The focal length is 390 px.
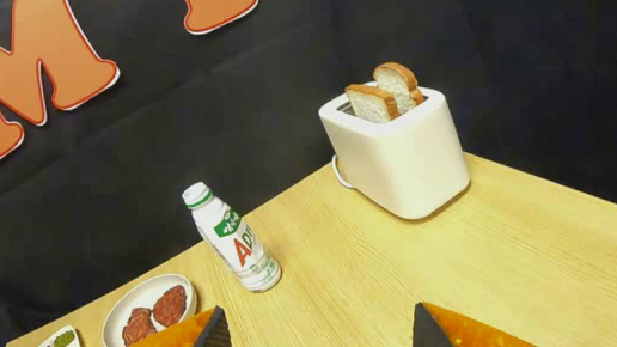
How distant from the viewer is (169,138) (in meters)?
0.726

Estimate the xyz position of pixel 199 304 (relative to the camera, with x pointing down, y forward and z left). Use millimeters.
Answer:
(227, 532, 164)

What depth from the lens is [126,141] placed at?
2.292 ft

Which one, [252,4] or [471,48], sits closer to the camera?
[252,4]

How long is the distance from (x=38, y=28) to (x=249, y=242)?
0.612m

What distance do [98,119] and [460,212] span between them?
66.3 centimetres

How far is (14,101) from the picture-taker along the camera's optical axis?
0.584 meters

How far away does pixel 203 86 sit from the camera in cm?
71.2

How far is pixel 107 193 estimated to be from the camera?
721 millimetres

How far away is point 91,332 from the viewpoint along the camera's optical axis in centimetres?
59.1

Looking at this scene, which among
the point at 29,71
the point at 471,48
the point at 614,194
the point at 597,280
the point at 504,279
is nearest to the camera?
the point at 597,280

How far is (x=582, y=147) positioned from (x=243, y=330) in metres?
0.817

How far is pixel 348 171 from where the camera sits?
1.951 ft

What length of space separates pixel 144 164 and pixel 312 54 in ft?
1.430

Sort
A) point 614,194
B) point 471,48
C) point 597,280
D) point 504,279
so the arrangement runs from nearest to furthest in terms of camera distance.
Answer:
point 597,280 < point 504,279 < point 614,194 < point 471,48

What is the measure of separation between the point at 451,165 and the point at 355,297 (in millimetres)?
211

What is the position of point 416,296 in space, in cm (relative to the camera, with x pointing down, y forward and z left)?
(14.8, 37.2, -11.2)

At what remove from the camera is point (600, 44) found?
543 millimetres

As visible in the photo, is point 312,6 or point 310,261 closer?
point 310,261

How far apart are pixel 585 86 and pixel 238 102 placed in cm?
73.9

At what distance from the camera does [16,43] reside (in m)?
0.543

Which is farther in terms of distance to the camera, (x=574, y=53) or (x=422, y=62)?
(x=422, y=62)

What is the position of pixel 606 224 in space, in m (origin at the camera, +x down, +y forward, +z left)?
(0.069, 0.306, -0.310)
